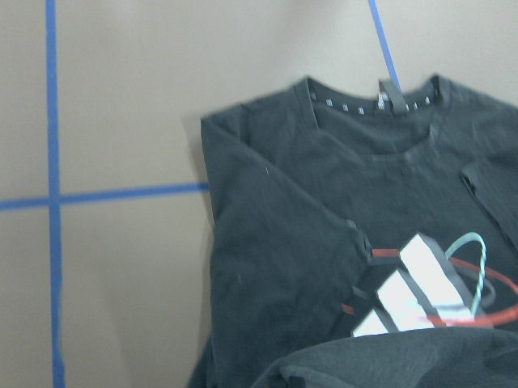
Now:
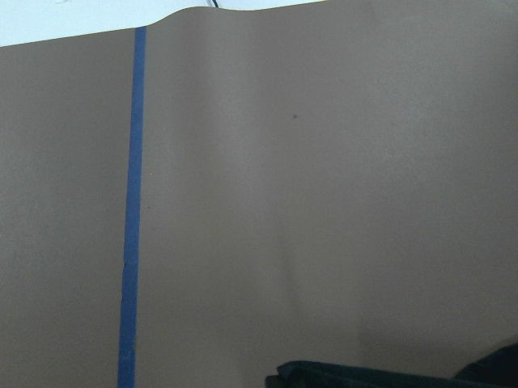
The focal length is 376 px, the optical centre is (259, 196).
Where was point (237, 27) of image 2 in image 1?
out of view
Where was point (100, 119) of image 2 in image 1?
out of view
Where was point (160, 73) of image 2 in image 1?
out of view
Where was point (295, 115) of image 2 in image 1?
out of view
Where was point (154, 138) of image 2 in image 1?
out of view
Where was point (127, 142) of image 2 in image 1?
out of view
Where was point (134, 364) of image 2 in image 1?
[56, 83]
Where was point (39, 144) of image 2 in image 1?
out of view
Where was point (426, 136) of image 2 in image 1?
out of view
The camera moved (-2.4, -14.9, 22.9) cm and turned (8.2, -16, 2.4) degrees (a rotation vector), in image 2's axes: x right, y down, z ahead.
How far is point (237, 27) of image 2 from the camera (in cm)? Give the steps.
Same point in image 1: out of view, so can't triangulate
Depth ≈ 32.4 cm
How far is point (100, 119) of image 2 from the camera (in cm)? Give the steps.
Same point in image 1: out of view, so can't triangulate
Depth ≈ 29.7 cm
